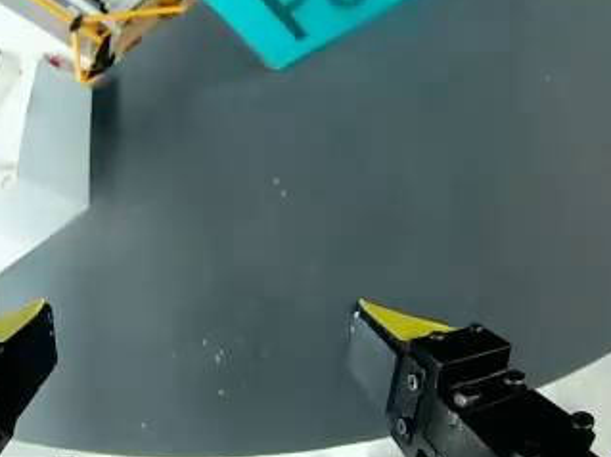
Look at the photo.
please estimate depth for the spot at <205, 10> 58.2 centimeters
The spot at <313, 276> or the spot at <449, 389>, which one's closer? the spot at <449, 389>
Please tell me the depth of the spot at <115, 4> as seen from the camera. 211.7 centimeters
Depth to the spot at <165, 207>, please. 49.6 centimeters
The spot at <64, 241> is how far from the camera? 58.9 centimeters
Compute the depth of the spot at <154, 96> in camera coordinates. 58.0 centimeters
